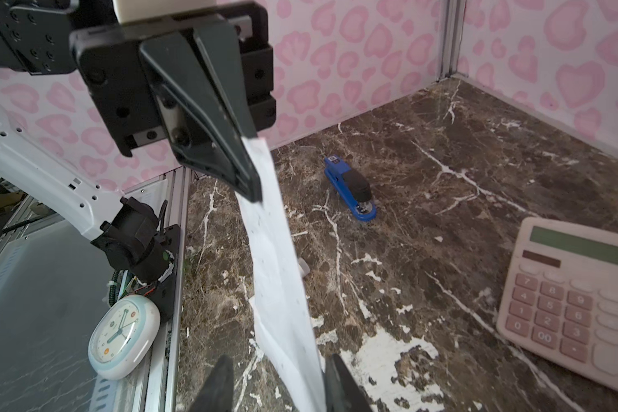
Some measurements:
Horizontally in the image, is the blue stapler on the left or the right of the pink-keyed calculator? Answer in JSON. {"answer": "left"}
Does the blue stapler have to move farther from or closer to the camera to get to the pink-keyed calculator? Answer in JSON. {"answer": "closer"}
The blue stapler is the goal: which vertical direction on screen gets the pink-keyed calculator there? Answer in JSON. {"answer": "up"}
